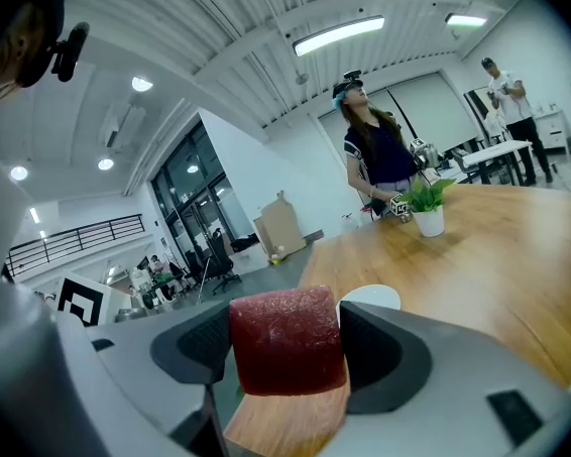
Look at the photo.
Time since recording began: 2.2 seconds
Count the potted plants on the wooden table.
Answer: One potted plant
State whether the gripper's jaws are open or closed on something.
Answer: The gripper is closed on a red block-like object.
What depth would a depth sensor at the camera report for the spot at pixel [366, 228], in metres?
Answer: ~0.8 meters
how about the white plate @ [369, 298], is it farther than 0.1 meters from the camera
Answer: Yep
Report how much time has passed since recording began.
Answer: 2.2 seconds
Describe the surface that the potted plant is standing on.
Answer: It is standing on a light brown wooden table.
please estimate depth for the spot at pixel [173, 167]
Give it in metres.
Answer: ~4.6 meters
How far does the spot at pixel [270, 167] lie from the point of view of this shot, in metres?
Answer: ~3.2 meters
